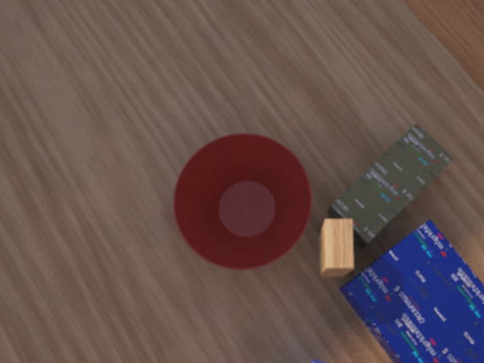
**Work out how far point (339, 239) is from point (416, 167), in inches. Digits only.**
5

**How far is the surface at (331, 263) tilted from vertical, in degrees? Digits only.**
88

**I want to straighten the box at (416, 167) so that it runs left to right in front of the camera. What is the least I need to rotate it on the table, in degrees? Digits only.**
42

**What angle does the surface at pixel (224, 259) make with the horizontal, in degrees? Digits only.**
58

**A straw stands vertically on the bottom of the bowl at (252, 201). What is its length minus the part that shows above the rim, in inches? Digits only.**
2

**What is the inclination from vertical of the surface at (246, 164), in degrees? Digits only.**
37

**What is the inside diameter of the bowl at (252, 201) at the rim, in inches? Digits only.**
5

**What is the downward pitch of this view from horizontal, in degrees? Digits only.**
76

